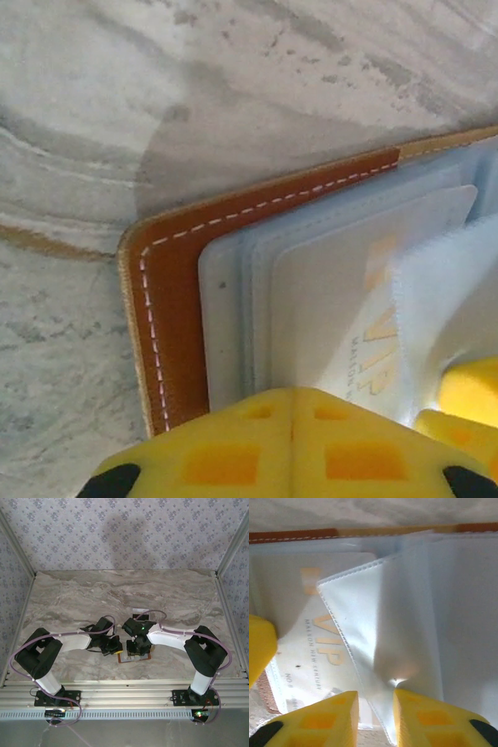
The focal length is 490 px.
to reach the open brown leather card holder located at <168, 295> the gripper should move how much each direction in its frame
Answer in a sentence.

Getting the fingertips onto the open brown leather card holder located at <168, 295> requires moving 2 cm to the left, 3 cm up and 1 cm back.

